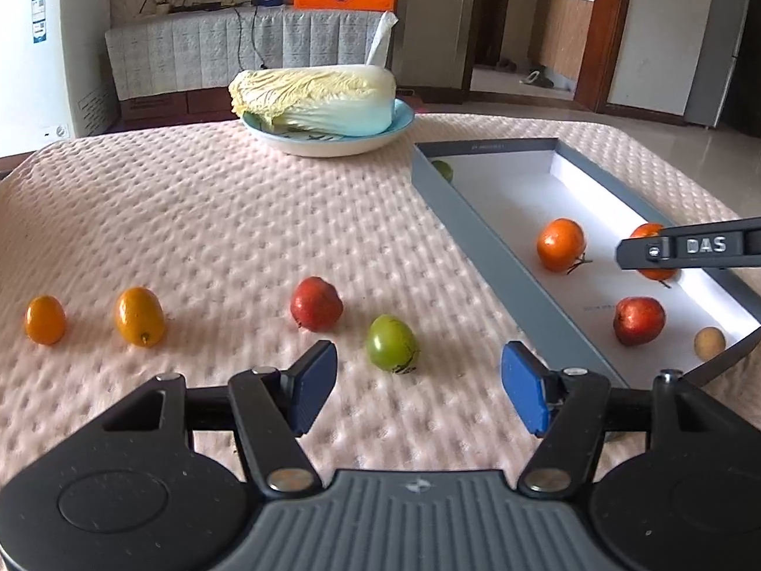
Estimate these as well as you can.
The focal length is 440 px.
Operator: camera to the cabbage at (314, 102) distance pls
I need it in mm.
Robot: The cabbage at (314, 102) sits about 453 millimetres away.
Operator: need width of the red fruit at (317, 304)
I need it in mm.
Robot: Something like 32 millimetres.
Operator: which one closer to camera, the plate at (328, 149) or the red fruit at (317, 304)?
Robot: The closer one is the red fruit.
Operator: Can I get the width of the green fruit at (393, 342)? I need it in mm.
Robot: Close to 28 millimetres.
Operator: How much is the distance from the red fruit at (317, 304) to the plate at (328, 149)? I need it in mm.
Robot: Best guess: 232 millimetres.
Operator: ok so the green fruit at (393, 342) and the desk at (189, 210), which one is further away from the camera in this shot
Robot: The desk is more distant.
